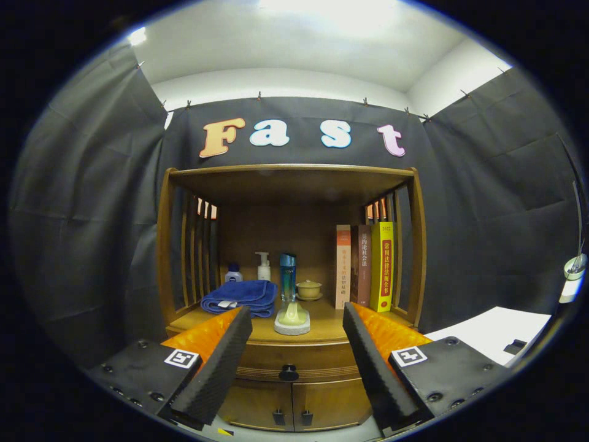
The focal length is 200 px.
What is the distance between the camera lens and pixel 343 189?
55.3 cm

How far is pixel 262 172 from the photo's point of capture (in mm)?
429

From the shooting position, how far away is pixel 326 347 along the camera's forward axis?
326mm

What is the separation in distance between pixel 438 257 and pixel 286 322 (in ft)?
3.634

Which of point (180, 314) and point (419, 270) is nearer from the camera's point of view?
point (419, 270)

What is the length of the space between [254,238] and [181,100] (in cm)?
186.0

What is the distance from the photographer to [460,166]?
38.72 inches

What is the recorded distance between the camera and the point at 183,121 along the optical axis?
4.097 feet

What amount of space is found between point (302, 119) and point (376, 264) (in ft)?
4.014

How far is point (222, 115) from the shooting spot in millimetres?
1264

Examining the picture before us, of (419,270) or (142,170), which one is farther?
(142,170)

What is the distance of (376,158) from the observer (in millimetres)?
1169

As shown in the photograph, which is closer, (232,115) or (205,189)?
(205,189)

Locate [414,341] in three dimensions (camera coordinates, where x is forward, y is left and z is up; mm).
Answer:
(72, -64, -72)

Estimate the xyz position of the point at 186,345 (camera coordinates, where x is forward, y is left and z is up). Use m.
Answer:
(0.073, 0.057, -0.074)

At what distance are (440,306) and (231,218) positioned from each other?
1.364 metres

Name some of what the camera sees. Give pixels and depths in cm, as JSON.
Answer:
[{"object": "wooden cabinet", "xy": [291, 185], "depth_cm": 51.6}, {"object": "folded blue towel", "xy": [241, 298], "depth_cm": 48.7}, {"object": "drawer", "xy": [321, 359], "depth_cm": 32.1}, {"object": "small lidded bowl", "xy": [308, 289], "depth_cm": 63.0}, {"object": "tall blue bottle", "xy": [287, 277], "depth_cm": 67.4}, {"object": "pale green dish", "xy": [292, 320], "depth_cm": 38.1}]

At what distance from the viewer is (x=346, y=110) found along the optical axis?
1300 millimetres
